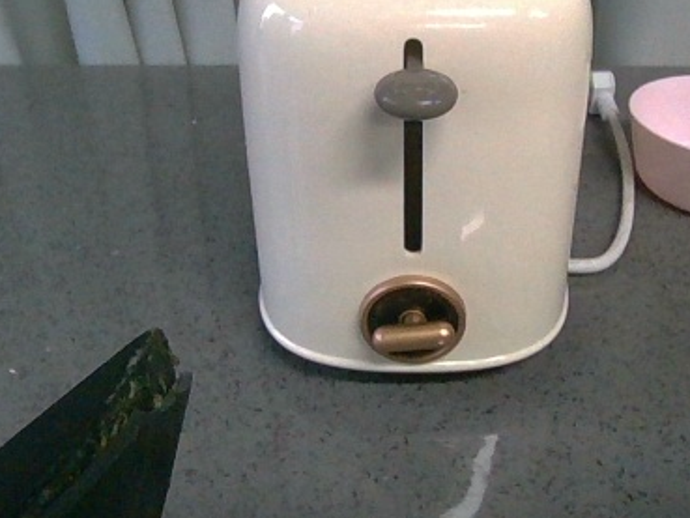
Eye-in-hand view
[INFO] the toaster seen at [414, 83] offset left or right (millimeters): left by 7
[INFO] the toaster seen at [414, 83] camera range (millimeters): 217
